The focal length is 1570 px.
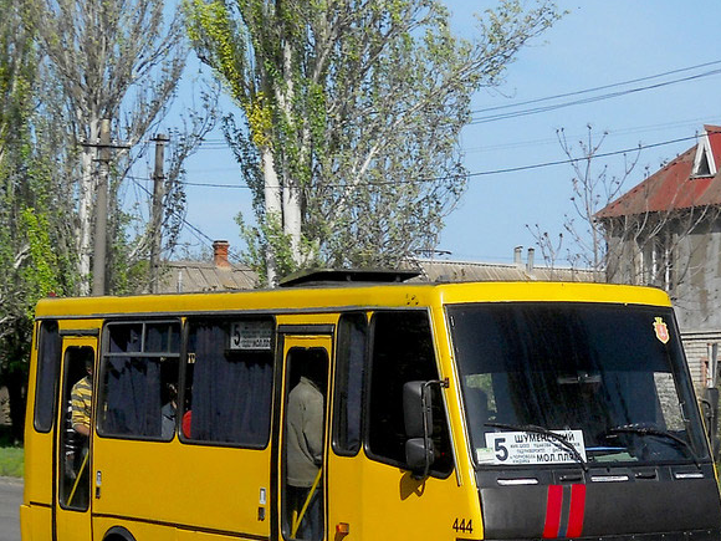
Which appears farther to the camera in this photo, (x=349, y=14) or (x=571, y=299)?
(x=349, y=14)

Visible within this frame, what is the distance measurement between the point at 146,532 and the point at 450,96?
2010 centimetres

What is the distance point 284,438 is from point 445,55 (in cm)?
2113

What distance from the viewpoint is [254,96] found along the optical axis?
32.2 meters

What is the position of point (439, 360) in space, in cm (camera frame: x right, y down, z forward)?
(46, 52, 918)

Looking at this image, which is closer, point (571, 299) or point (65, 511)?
point (571, 299)

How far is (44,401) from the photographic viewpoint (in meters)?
13.5

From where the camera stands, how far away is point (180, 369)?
11648 millimetres

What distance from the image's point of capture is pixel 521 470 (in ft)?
29.2

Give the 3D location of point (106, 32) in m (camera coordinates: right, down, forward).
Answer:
(-6.16, -5.75, 38.51)

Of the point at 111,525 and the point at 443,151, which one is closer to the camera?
the point at 111,525

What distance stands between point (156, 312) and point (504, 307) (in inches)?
141

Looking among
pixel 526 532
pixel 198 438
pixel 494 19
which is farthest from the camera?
pixel 494 19

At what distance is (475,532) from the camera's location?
8671 mm

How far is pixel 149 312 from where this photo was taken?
478 inches

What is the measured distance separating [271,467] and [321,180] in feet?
69.0

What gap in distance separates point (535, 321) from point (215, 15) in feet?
78.6

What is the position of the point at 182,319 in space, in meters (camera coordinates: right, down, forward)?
(-1.33, 0.36, 11.75)

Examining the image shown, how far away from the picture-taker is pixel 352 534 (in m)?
9.60

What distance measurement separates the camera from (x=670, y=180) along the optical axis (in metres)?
42.5

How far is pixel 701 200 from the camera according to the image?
39.6 metres

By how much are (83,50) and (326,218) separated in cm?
1032

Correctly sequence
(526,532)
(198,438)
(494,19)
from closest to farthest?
(526,532) → (198,438) → (494,19)
